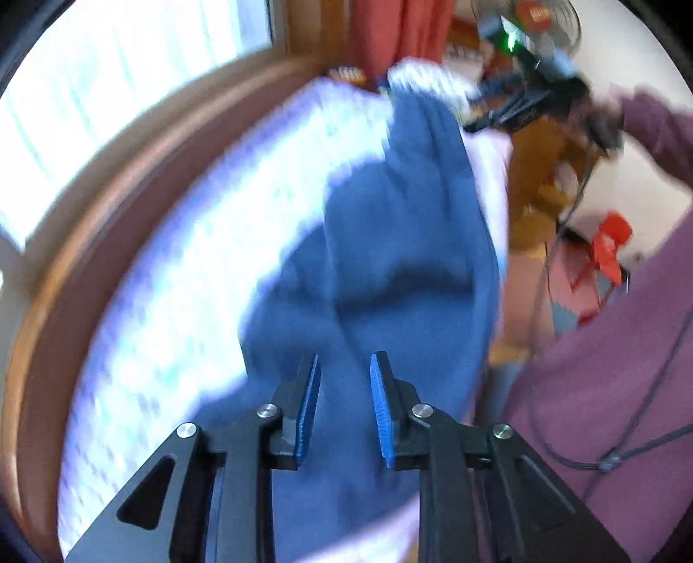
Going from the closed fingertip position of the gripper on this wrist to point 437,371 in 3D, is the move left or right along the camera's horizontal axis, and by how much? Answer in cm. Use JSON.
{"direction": "right", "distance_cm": 7.7}

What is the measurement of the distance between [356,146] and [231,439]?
43.3cm

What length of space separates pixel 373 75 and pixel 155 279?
2.170 feet

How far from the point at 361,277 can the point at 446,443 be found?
0.177 meters

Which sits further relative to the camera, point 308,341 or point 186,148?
point 186,148

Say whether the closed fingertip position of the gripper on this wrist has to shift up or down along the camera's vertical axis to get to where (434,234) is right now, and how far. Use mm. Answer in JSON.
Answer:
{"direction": "up", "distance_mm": 91}

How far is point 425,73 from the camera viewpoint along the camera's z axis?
17.38 inches

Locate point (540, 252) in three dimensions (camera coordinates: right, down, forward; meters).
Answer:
(1.174, -0.238, 1.290)

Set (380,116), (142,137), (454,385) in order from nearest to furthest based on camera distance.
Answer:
(454,385) → (142,137) → (380,116)

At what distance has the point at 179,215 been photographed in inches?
12.58

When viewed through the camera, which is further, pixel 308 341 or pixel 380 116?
pixel 380 116

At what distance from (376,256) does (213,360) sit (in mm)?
192

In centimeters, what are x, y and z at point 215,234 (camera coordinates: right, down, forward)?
(-16.8, -7.4, 30.8)

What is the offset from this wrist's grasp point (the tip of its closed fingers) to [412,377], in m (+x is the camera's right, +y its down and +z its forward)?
(0.056, 0.036, 0.080)

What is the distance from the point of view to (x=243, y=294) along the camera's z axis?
0.900 feet

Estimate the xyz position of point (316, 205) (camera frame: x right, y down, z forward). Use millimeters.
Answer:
(-38, -110, 328)

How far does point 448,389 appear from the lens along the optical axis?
0.197m

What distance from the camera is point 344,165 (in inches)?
14.31

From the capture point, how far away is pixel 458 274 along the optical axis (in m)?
0.239

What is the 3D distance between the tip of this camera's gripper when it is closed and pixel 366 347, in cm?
9.8

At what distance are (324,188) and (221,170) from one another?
17.9 centimetres

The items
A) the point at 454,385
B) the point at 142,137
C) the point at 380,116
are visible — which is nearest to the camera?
the point at 454,385

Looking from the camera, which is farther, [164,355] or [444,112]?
[444,112]

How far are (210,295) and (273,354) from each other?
0.396 feet

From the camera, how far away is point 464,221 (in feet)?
0.887

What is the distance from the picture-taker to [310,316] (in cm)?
22.3

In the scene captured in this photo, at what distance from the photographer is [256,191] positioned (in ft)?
1.120
